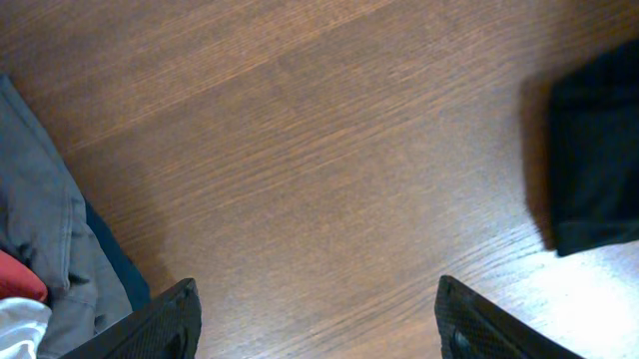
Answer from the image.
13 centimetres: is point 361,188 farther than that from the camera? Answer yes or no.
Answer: yes
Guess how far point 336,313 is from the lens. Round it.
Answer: 31 centimetres
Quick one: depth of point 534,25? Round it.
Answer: 28 centimetres
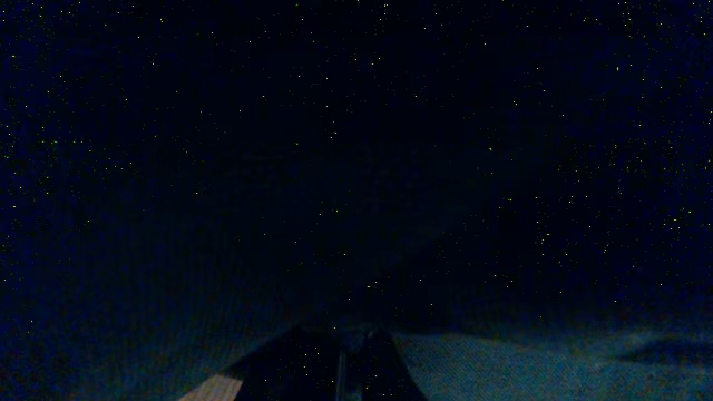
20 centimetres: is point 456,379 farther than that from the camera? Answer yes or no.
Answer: no
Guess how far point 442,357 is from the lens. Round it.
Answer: 13 centimetres
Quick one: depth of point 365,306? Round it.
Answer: 13 centimetres
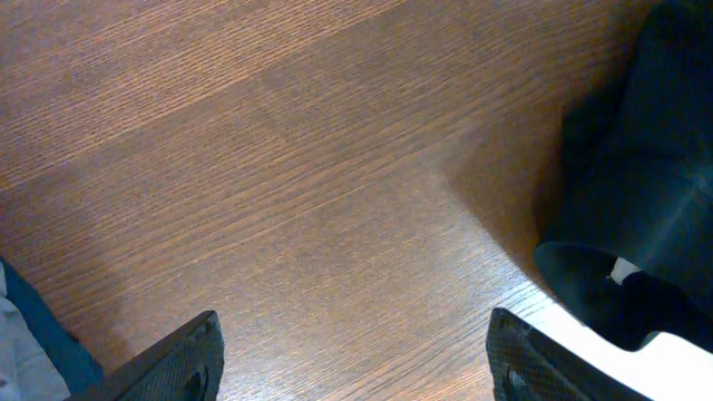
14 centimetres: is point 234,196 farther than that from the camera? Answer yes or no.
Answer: yes
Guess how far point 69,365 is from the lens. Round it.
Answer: 24 centimetres
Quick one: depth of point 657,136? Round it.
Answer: 24 centimetres
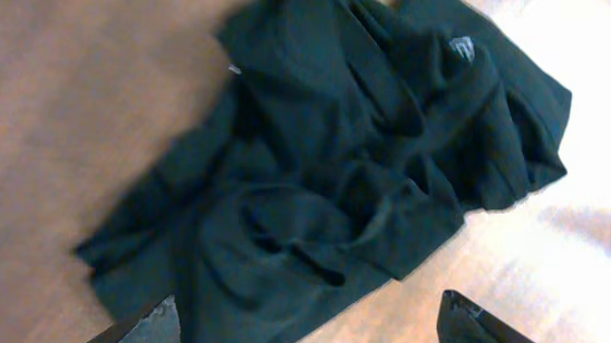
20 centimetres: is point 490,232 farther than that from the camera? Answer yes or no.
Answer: yes
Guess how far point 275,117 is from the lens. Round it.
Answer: 25 centimetres
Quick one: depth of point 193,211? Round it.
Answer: 25 centimetres
